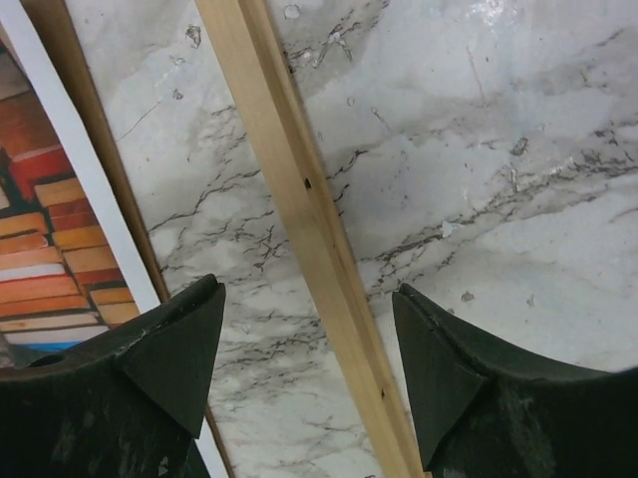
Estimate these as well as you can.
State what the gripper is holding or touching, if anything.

The gripper doesn't appear to be holding anything; its two jaws are open, with a wooden strip lying between them.

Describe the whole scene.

Two black gripper jaws reach in from the bottom of the view above a white and grey marble-look surface. A long, light wooden strip with a few small dark holes runs diagonally across it. At the left is part of a picture showing orange, red and brown brick-like shapes, with a white border and a wooden edge beside it.

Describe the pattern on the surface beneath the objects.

It has a marble-like pattern of dark grey veins running across a white and pale grey background.

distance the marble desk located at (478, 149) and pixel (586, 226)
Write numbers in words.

Six centimetres

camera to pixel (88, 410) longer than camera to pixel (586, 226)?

No

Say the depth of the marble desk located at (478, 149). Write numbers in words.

Sixteen centimetres

